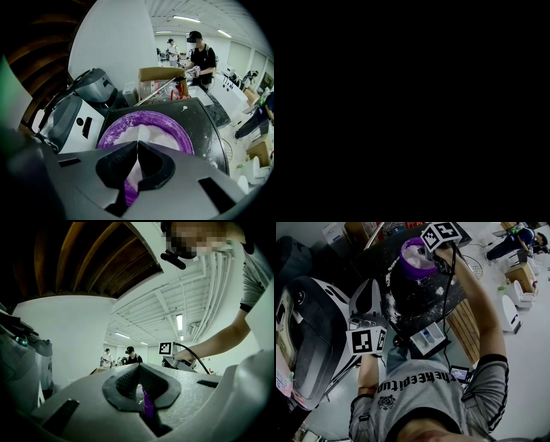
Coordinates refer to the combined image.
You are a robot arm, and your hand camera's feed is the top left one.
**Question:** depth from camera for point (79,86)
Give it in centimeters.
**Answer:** Roughly 58.7 cm.

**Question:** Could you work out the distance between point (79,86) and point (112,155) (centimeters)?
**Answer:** Estimated: 90.8 cm.

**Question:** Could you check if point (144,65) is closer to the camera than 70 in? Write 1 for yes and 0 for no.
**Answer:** 1

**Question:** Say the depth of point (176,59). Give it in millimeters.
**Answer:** 2184 mm from the camera.

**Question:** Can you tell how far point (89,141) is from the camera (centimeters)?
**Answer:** 35.9 cm, roughly.

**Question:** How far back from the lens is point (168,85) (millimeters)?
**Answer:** Roughly 649 mm.

